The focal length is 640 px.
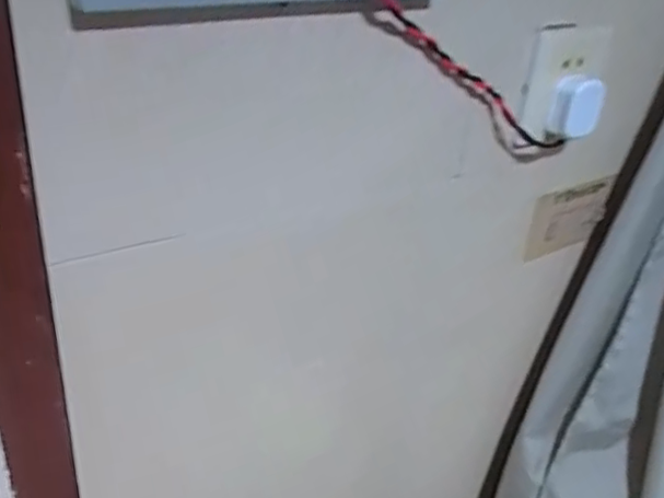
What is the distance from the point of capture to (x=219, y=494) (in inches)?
21.33

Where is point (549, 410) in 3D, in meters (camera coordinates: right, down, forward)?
(0.216, 0.162, 0.659)

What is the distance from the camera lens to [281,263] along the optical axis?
449mm

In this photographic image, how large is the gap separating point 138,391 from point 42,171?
0.17 m

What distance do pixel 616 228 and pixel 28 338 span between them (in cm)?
50.0

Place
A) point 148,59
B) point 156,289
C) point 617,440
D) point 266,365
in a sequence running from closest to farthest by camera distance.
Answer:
point 148,59
point 156,289
point 266,365
point 617,440

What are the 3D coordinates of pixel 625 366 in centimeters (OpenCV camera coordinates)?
(27.8, 11.2, 63.5)

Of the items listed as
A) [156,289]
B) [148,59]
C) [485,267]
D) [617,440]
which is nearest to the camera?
[148,59]

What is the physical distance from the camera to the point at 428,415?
0.64 meters

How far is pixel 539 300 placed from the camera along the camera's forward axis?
64.1 cm

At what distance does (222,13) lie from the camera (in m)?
0.32

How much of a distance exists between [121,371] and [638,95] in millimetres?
508

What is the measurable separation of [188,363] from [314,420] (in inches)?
5.74

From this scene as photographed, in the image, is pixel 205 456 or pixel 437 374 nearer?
pixel 205 456

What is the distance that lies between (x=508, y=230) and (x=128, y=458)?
1.187ft

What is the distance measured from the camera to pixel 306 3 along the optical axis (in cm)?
34.1

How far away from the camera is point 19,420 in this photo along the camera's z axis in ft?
1.28

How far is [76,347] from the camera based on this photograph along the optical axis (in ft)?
1.30

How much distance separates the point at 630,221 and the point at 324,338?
301 millimetres

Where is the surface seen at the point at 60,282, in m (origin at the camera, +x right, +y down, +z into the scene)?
(-0.150, 0.019, 0.347)

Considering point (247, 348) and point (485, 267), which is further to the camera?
point (485, 267)

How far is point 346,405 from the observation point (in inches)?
22.19
